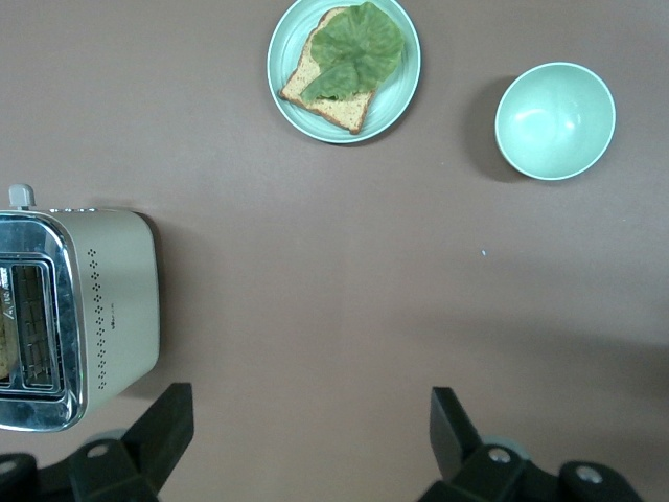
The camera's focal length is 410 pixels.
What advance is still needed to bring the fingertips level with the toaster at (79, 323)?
27.6 centimeters.
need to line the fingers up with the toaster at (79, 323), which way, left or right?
Left.
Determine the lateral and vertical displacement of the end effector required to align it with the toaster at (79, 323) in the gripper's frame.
27.5 centimeters left and 3.7 centimeters down.
